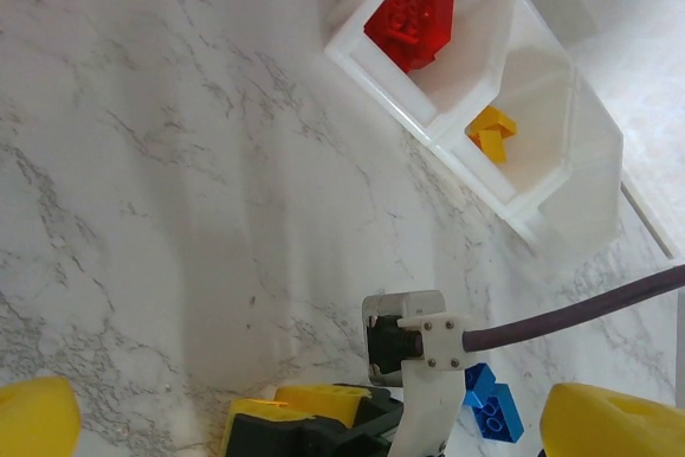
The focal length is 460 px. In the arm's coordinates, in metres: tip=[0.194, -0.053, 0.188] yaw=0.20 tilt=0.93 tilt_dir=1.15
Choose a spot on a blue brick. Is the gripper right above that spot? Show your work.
Blue brick: pixel (499, 422)
Where the gripper would land: (91, 368)
Offset right in the image ~ 0.330 m
Offset up in the image ~ -0.048 m
Image right, in the arm's axes = (cos(yaw), sin(yaw)) = (cos(0.20), sin(0.20)) = (0.980, 0.199)
Image up, in the arm's axes = (-sin(yaw), cos(yaw)) = (-0.199, 0.980)
Move = offset right * image right + offset up * image up = 0.330 * (0.980, 0.199) + (-0.048) * (-0.199, 0.980) = (0.333, 0.019) m
Target = tip + move = (0.194, -0.053) + (0.333, 0.019) = (0.527, -0.034) m
Distance to move = sqrt(0.333**2 + 0.019**2) = 0.334 m
Lined up (within 0.02 m)? 0.334 >= 0.02, so no
